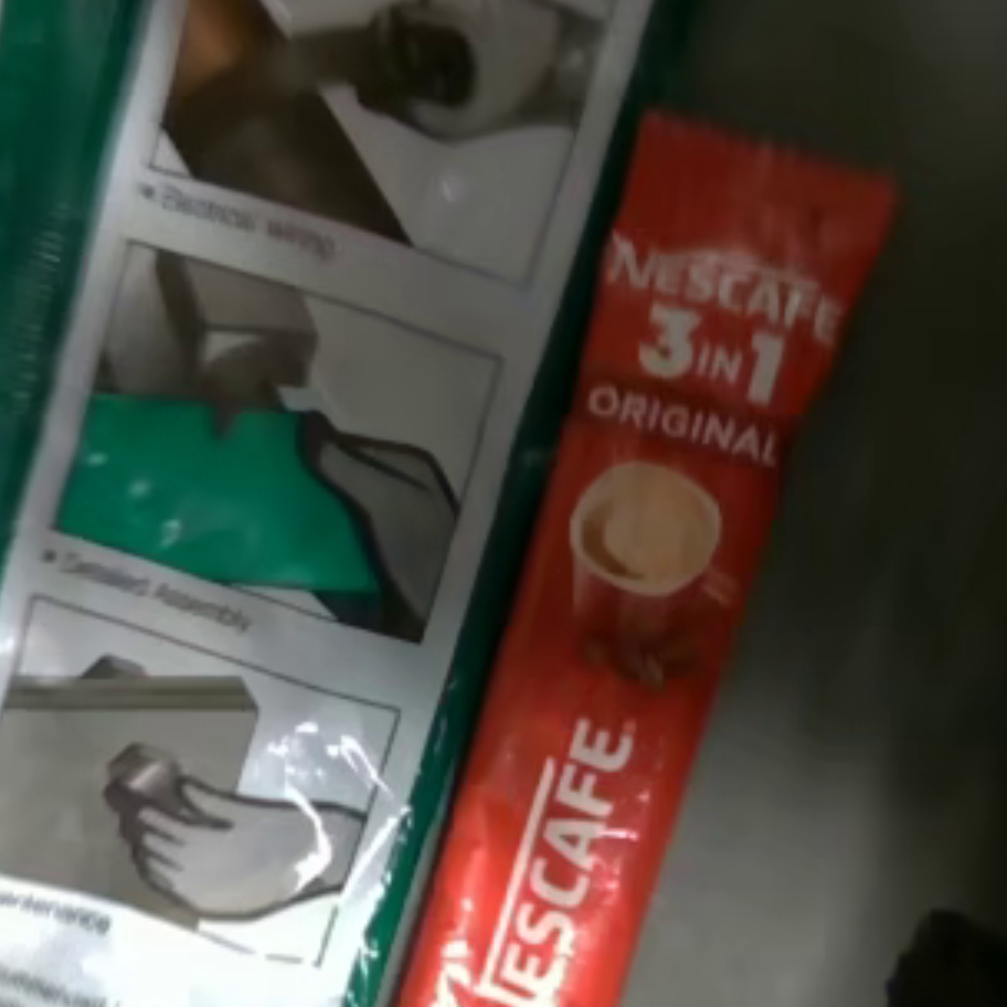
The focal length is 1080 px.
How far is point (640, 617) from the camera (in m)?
0.144
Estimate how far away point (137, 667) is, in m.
0.152
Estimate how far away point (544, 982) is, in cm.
14.9
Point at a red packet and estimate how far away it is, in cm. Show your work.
Pixel: (750, 226)
Endpoints: (500, 647), (707, 708)
Size in the image = √((707 - 500)² + (708 - 647)²) = 216 px
True size ≈ 2.9 cm
Depth = focal length × true size / size in the image = 1080 × 2.9 / 216 = 14.5 cm
